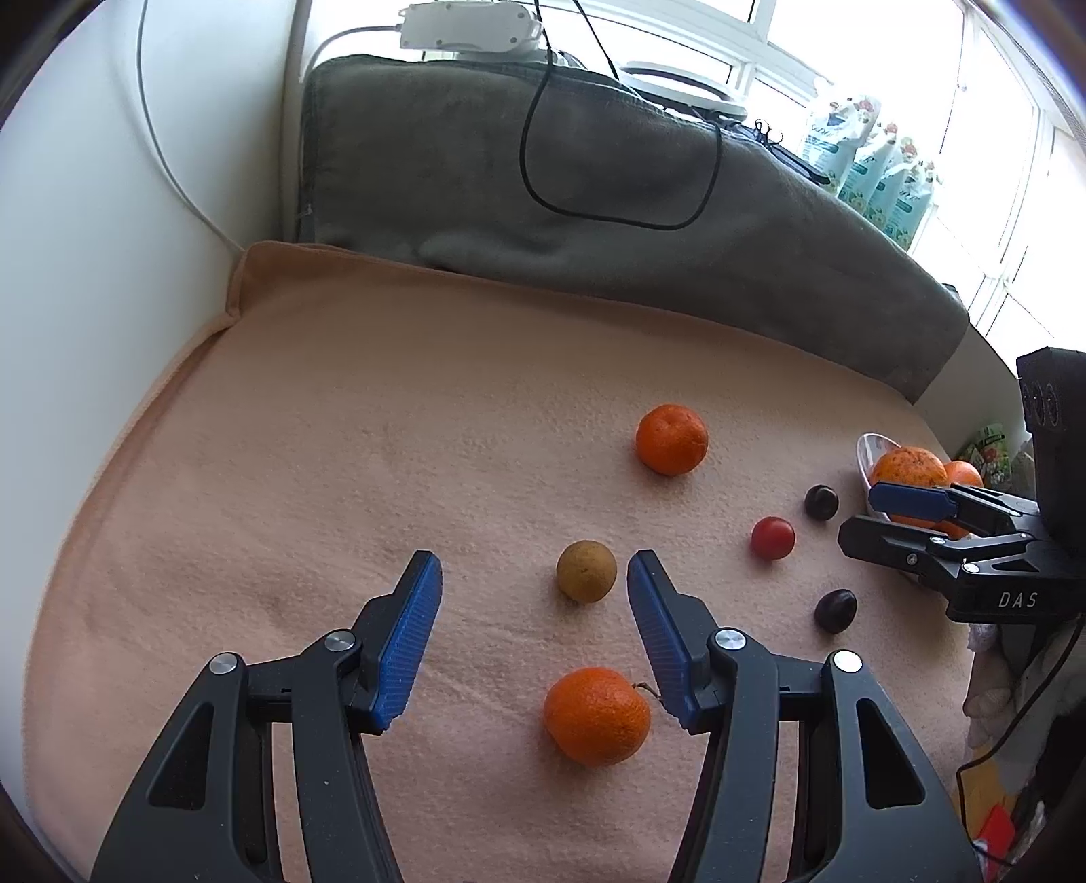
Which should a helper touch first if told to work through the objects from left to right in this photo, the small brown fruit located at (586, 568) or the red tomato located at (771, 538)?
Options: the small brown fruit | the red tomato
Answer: the small brown fruit
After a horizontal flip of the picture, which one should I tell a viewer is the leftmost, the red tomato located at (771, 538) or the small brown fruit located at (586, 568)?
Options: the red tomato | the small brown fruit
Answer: the red tomato
